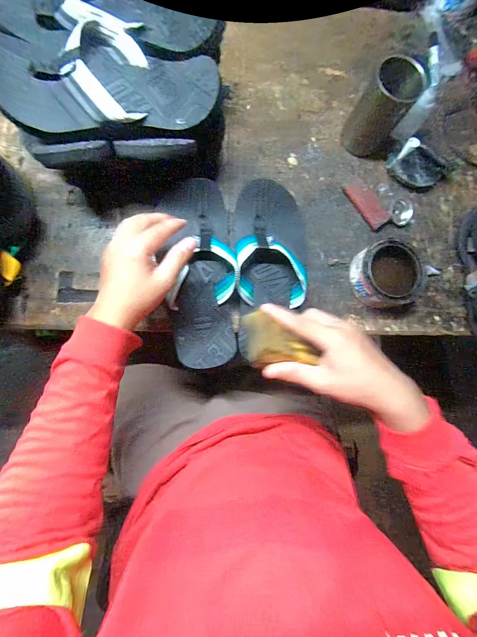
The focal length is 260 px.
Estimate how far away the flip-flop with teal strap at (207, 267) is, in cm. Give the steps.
Edge pixels: (188, 180), (211, 369)
True size ~ 27.7 cm
Apparent size = sqrt((211 - 188)**2 + (369 - 180)**2) = 190 px
Depth = focal length * true size / apparent size = 260 * 27.7 / 190 = 37.9 cm
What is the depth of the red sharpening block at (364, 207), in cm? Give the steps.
Edge pixels: (349, 184), (382, 227)
True size ~ 9.3 cm
Apparent size = sqrt((382 - 349)**2 + (227 - 184)**2) = 54 px
Depth = focal length * true size / apparent size = 260 * 9.3 / 54 = 44.8 cm
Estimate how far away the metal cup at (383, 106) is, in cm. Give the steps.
Edge pixels: (414, 58), (353, 156)
True size ~ 18.6 cm
Apparent size = sqrt((414 - 353)**2 + (156 - 58)**2) = 115 px
Depth = focal length * true size / apparent size = 260 * 18.6 / 115 = 42.1 cm
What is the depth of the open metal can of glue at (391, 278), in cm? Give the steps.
Edge pixels: (349, 273), (423, 273)
True size ~ 12.0 cm
Apparent size = 423 - 349 = 74 px
Depth = focal length * true size / apparent size = 260 * 12.0 / 74 = 42.2 cm
